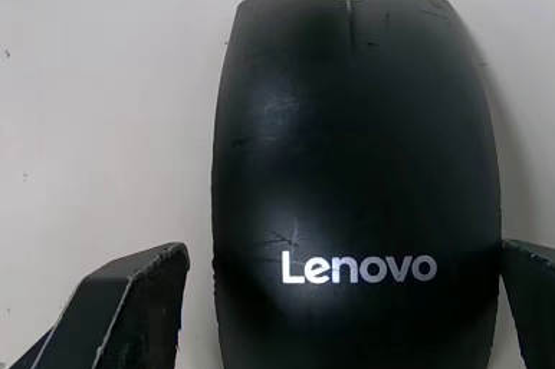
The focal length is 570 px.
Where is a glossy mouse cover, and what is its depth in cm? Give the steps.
Location: (355, 178)
Edge pixels: (213, 208), (499, 208)
Size in the image = 499 − 213 = 286 px
Actual size ≈ 5.3 cm
Depth = focal length × actual size / size in the image = 570 × 5.3 / 286 = 10.6 cm
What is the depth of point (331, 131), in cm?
10.2
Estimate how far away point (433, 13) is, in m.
0.13
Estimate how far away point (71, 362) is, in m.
0.06
